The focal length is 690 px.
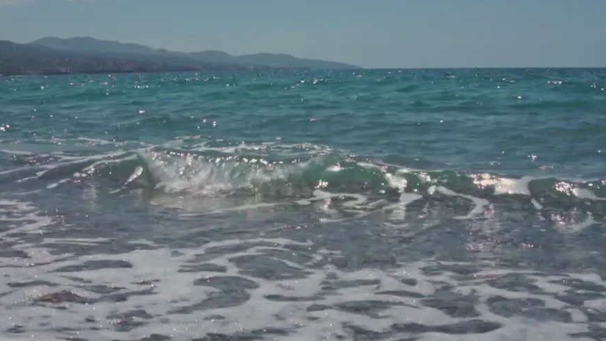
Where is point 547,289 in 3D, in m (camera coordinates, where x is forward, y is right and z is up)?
(4.47, 1.56, -0.76)

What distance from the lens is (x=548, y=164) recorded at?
28.2 feet

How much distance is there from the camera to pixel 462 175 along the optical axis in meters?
7.56

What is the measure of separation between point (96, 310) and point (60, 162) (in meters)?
5.59

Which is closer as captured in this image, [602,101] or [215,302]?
[215,302]

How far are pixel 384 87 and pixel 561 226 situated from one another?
15678 mm

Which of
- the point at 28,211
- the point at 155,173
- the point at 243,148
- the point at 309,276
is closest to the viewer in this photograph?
the point at 309,276

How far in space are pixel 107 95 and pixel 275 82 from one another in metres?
6.92

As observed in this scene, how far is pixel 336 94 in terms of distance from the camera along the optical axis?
18504 millimetres

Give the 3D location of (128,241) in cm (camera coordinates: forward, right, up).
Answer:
(546, -140, -57)

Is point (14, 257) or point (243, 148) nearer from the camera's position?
point (14, 257)

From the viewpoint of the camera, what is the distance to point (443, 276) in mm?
4678

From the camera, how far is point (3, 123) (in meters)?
14.3

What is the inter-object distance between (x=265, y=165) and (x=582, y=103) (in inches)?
331

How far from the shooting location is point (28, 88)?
26340mm

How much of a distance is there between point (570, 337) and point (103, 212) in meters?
4.35

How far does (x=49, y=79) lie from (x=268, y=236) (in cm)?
3732

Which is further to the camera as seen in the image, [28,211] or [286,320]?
[28,211]

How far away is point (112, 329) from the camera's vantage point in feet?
12.1

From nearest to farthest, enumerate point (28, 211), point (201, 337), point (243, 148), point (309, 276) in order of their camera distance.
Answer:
point (201, 337), point (309, 276), point (28, 211), point (243, 148)

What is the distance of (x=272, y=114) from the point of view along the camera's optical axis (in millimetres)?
13940

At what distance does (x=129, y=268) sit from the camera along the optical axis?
15.6 feet

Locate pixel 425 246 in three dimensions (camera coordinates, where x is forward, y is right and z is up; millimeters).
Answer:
(5404, 955, -596)
